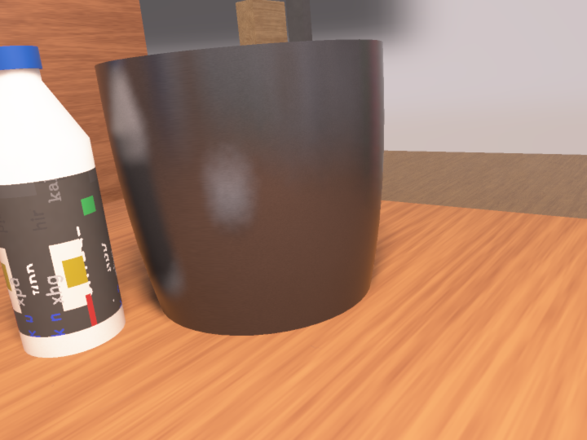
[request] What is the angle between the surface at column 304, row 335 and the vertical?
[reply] 90°
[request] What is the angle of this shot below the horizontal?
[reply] 16°
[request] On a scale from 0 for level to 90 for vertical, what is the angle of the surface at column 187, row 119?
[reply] 89°
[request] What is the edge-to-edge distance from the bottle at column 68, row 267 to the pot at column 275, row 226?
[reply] 0.012 m
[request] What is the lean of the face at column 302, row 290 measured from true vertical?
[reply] 9°
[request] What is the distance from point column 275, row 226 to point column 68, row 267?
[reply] 0.135 m
